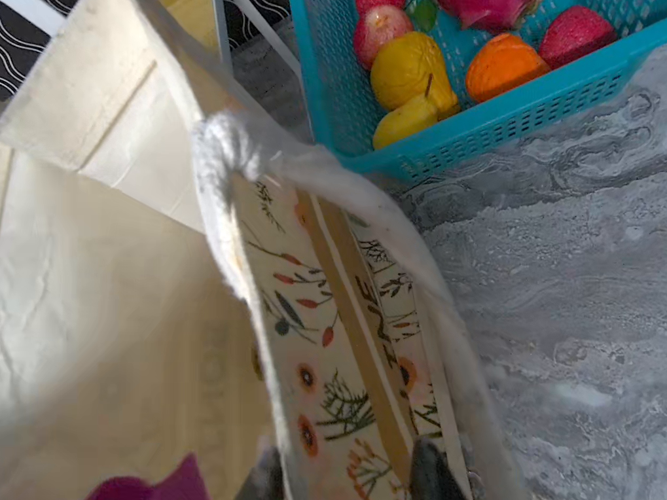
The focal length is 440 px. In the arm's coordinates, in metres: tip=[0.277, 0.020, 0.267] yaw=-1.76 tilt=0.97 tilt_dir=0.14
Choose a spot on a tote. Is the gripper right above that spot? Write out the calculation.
Tote: pixel (68, 315)
Going straight down, the gripper lands at: (496, 442)
Gap right in the picture ≈ -0.152 m
Gap up in the picture ≈ 0.053 m
Picture right, in the arm's axes = (cos(yaw), sin(yaw)) = (cos(-1.76), sin(-1.76)) = (-0.188, -0.982)
Picture up, in the arm's axes = (-sin(yaw), cos(yaw)) = (0.982, -0.188)
Move = gap right × picture right + gap up × picture up = -0.152 × (-0.188, -0.982) + 0.053 × (0.982, -0.188) = (0.081, 0.139) m
New position = tip + move = (0.277, 0.020) + (0.081, 0.139) = (0.358, 0.159) m
Length of the move = √(0.081² + 0.139²) = 0.161 m
Lined up (within 0.02 m)? 0.161 ≥ 0.02, so no
